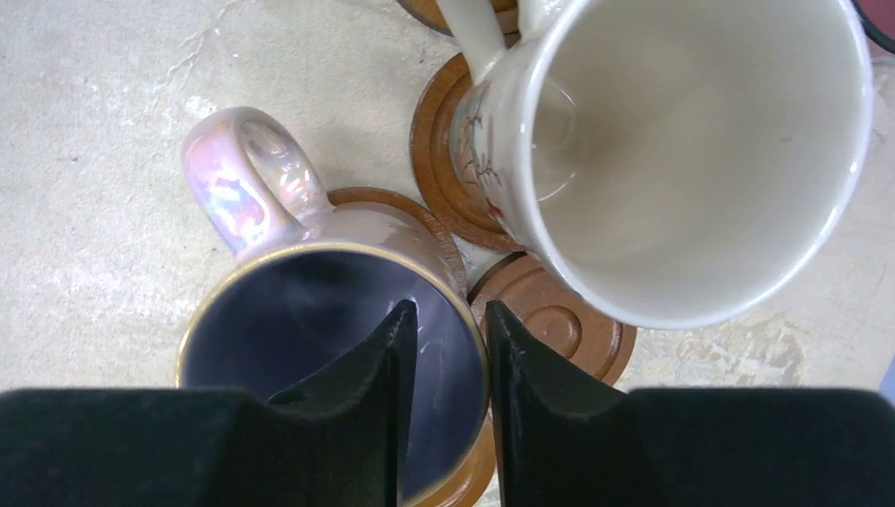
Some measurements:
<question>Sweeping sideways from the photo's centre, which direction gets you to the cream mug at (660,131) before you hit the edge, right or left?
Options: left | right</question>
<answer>right</answer>
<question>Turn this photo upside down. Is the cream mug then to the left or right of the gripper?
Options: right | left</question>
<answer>left</answer>
